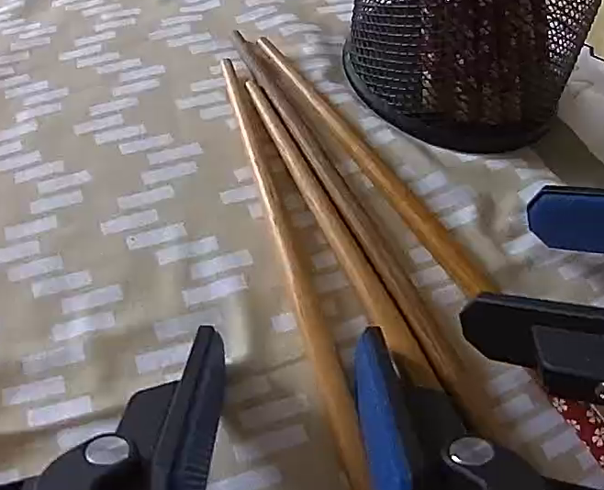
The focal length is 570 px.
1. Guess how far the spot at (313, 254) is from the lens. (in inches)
5.9 inches.
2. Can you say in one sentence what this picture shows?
Several wooden chopsticks lie on a patterned tablecloth near a black mesh container, with black and blue gripper fingers at the edges of the view.
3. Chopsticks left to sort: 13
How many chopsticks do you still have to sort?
13 chopsticks
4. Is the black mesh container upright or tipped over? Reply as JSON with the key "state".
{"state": "upright"}
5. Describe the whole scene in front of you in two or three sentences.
A beige cloth with a pattern of pale rectangles covers the surface, and slim brown wooden sticks that look like chopsticks are lying on it. A black mesh container stands behind them at the upper right. Black and blue gripper fingers reach in from the bottom and the right.
